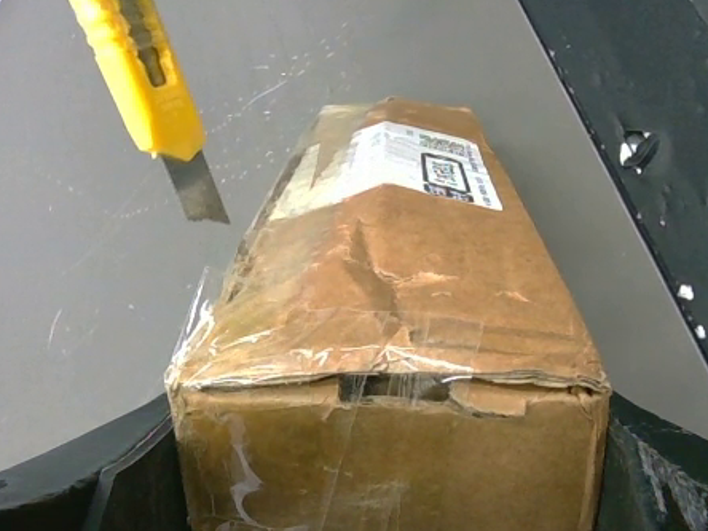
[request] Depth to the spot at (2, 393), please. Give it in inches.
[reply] 26.3 inches
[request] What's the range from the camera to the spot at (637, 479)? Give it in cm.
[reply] 8.6 centimeters
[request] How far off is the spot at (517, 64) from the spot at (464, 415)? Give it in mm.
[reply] 264 millimeters
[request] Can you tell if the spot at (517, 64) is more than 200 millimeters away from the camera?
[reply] yes
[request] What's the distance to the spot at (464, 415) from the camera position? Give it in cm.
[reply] 9.2 centimeters
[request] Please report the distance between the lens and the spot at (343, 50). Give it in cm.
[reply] 39.7 centimeters
